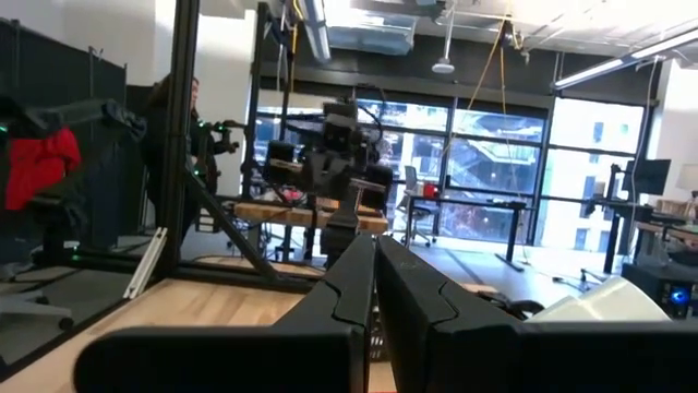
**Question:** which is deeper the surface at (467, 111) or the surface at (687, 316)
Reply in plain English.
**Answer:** The surface at (467, 111) is the farther one.

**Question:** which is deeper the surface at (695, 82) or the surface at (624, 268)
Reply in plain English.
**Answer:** The surface at (695, 82) is the farther one.

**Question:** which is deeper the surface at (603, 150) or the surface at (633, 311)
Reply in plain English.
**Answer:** The surface at (603, 150) is the farther one.

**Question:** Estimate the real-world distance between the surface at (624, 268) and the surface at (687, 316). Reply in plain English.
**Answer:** Estimated: 1.6 feet.

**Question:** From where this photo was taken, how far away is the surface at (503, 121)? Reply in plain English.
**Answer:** About 14.6 feet from the camera.

